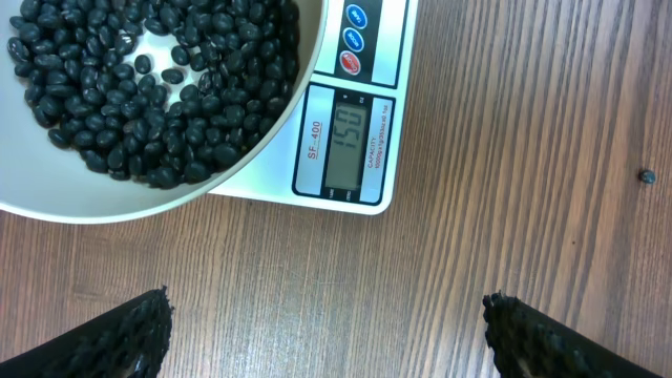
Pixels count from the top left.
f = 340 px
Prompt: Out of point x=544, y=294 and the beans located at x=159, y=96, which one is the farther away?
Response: point x=544, y=294

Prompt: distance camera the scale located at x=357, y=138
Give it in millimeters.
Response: 205 mm

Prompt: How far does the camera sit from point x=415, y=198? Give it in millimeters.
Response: 223 mm

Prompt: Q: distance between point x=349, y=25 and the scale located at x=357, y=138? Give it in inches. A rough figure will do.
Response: 3 in

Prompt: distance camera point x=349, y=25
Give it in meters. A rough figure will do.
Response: 0.20 m

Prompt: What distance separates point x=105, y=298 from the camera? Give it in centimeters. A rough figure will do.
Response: 22 cm

